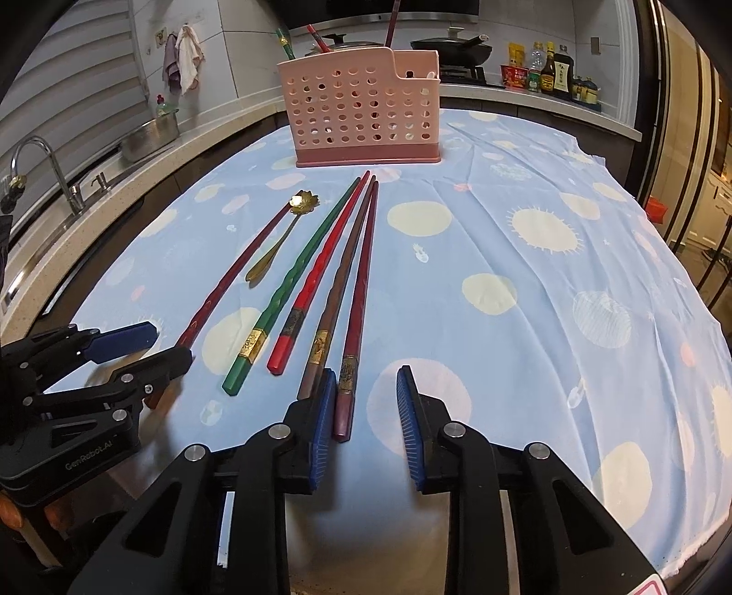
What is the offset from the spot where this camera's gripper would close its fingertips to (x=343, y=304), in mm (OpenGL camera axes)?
(-15, 39, -33)

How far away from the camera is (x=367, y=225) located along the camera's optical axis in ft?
0.705

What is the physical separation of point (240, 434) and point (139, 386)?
0.056 metres

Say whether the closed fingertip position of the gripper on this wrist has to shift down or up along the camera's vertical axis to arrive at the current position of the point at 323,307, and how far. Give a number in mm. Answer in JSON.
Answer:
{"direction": "up", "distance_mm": 37}

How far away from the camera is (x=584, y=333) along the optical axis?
12.7cm

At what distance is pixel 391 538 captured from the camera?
8.1 cm

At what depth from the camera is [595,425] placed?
0.093 m

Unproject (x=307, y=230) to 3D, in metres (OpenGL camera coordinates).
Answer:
(-0.048, 0.062, -0.220)

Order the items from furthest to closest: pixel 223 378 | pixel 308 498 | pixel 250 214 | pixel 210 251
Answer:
pixel 250 214, pixel 210 251, pixel 223 378, pixel 308 498

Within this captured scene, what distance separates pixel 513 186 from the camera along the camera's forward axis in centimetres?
24.7

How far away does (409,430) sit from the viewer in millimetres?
88

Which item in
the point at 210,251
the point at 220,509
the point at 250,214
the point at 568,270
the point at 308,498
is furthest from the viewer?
the point at 250,214

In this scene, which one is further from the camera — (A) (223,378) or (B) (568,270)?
(B) (568,270)

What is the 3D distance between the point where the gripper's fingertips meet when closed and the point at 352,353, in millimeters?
19

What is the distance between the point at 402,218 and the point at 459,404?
0.154m

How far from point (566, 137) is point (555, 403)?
24.19 inches

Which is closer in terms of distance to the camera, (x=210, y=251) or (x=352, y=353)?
(x=352, y=353)

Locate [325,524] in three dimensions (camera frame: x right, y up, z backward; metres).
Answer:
(-0.017, -0.084, -0.086)

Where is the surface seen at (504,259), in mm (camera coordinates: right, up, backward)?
(93, 33, -176)

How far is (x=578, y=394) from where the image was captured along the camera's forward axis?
0.348 feet

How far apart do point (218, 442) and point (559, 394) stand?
0.164 metres

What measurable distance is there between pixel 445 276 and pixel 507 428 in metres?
0.097

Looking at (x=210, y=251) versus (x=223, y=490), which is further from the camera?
(x=210, y=251)

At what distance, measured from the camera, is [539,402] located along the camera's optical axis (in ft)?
0.357

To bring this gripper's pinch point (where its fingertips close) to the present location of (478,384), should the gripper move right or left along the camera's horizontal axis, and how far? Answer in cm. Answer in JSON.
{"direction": "right", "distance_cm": 5.0}

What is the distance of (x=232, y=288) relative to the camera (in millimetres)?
183

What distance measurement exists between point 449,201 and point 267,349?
0.192 metres
